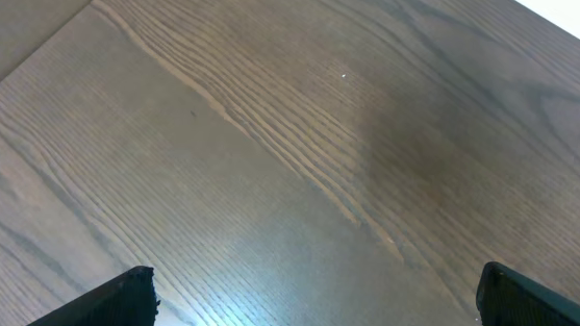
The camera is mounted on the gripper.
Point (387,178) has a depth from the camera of 0.372 meters.
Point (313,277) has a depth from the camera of 0.351 meters.
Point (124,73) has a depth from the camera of 0.426 meters.
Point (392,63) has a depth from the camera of 0.407 meters.
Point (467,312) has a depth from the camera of 0.332 meters.
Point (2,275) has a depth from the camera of 0.374 meters.
